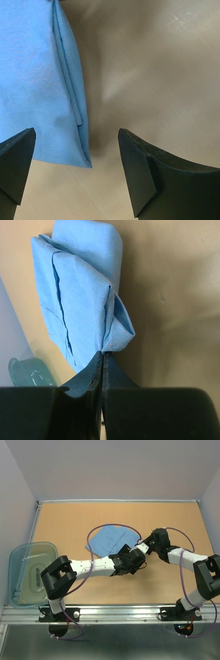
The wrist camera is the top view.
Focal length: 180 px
How far ahead of the fingertips is the shirt at [13, 68], measured along the gripper's pointing direction? Roughly is fine. Spell it out.

seven centimetres

Where does the shirt at [13, 68] sit laterally compared with the fingertips? Roughly is fine. Spell it out.

left six centimetres

